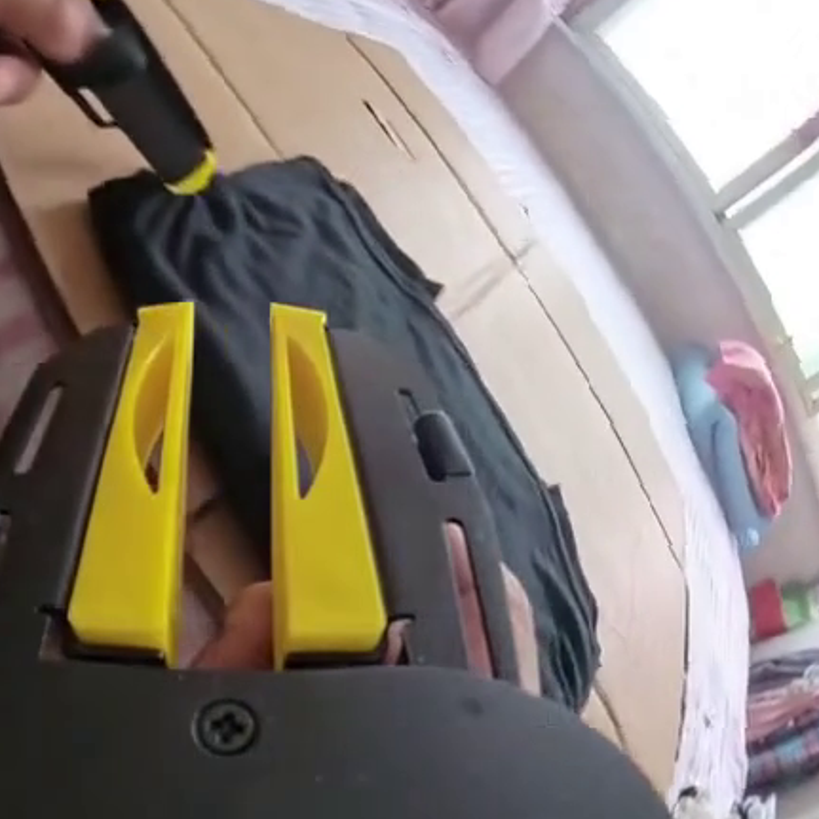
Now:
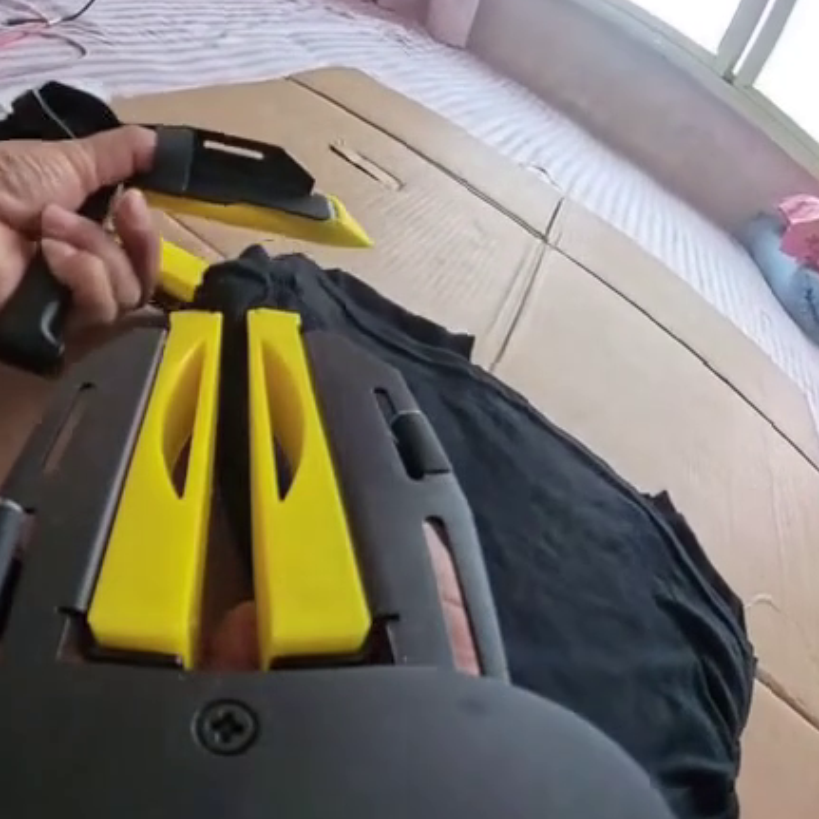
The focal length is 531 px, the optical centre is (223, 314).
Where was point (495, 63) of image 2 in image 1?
[516, 111]
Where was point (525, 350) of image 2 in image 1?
[475, 324]
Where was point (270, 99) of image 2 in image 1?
[321, 41]
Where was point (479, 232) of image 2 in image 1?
[463, 224]
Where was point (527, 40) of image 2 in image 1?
[554, 105]
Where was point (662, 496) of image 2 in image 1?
[555, 488]
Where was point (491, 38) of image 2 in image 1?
[522, 89]
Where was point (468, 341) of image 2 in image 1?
[436, 288]
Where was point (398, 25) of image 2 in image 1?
[446, 40]
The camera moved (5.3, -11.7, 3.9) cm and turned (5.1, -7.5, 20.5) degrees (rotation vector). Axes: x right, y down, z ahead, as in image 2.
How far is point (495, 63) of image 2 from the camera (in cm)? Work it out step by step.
In image 1: (516, 111)
Lens distortion: too large to triangulate
Depth ≈ 241.8 cm
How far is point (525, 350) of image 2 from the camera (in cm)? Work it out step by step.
In image 1: (475, 324)
Lens distortion: too large to triangulate
Depth ≈ 63.6 cm
